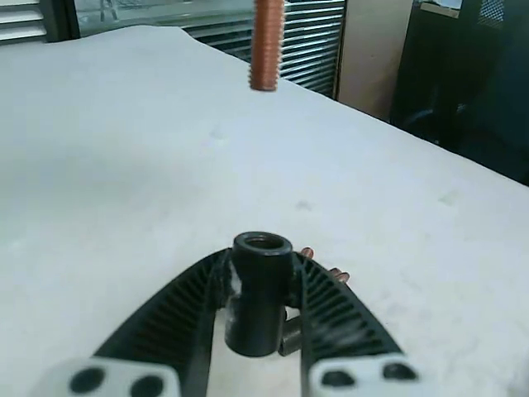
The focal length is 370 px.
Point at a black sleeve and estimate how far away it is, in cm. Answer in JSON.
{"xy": [259, 285], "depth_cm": 12.2}
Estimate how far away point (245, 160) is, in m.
0.38
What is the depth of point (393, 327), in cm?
24.5
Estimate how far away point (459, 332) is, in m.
0.25
